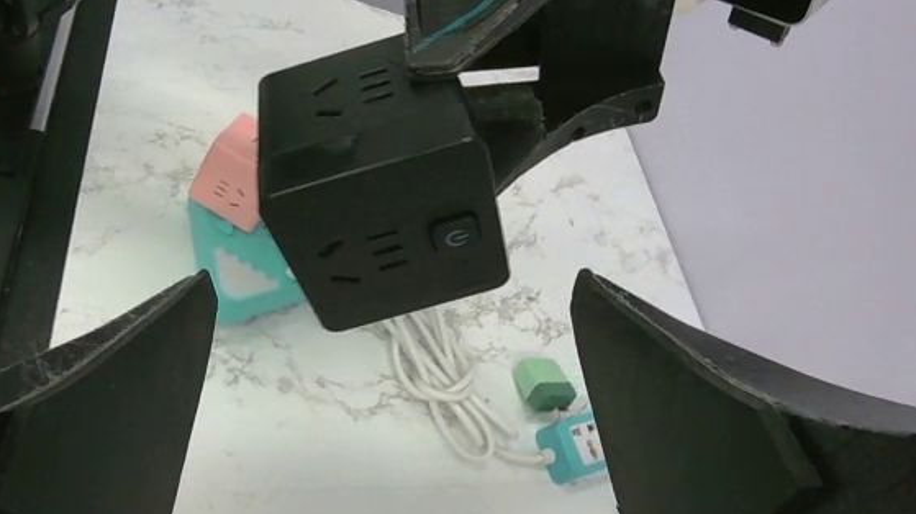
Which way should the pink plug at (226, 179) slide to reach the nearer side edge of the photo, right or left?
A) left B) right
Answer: A
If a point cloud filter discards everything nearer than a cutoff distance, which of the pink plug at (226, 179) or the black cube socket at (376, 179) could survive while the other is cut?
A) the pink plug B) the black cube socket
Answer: A
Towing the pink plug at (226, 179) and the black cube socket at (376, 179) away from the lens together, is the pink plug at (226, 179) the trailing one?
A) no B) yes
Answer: A
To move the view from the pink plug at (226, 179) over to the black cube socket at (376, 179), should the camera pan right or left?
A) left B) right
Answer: B
